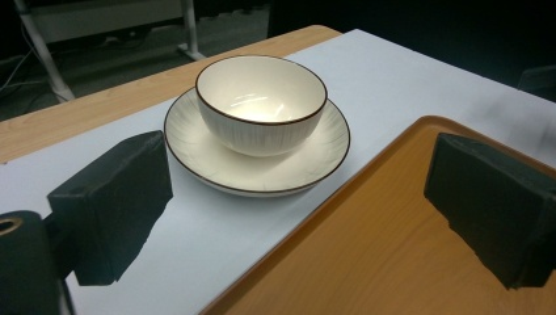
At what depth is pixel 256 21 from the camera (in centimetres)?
235.9

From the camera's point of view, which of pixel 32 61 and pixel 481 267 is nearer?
pixel 481 267

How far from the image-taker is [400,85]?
432 millimetres

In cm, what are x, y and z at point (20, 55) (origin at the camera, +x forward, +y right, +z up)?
(150.0, -136.7, 54.1)

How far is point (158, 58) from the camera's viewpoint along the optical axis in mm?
1771

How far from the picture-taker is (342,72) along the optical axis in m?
0.445

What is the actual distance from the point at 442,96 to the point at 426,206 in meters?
0.235

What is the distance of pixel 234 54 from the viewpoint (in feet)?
1.639

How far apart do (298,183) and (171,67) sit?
1.680 metres

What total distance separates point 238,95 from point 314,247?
0.564ft

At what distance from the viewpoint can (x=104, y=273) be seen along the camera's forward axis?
0.062 metres

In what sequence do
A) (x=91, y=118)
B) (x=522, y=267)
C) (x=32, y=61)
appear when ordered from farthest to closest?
1. (x=32, y=61)
2. (x=91, y=118)
3. (x=522, y=267)

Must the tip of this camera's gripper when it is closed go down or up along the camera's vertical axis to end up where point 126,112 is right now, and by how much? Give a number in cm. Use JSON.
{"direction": "up", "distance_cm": 5.2}

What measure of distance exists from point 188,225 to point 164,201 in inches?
5.94

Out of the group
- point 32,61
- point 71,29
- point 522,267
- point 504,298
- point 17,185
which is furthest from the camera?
point 32,61

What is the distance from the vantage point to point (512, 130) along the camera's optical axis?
372mm

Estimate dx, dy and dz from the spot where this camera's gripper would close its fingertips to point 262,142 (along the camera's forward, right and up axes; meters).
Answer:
(0.118, -0.017, 0.007)

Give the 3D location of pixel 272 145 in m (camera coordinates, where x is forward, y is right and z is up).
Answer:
(0.231, -0.005, 0.010)

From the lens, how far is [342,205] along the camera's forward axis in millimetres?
253

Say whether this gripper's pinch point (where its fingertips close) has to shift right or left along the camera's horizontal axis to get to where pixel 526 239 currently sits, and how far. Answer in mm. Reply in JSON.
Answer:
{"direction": "right", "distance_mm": 50}

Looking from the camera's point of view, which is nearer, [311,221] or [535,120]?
[311,221]

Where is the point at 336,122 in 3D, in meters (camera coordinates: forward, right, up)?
(0.304, 0.062, 0.037)

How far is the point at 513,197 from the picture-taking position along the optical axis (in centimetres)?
6.5

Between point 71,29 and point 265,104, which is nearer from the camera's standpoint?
point 265,104

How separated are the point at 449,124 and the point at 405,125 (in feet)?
0.167

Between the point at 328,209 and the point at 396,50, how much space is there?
1.353 feet

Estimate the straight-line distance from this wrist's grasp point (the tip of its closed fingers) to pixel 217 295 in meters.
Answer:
0.123
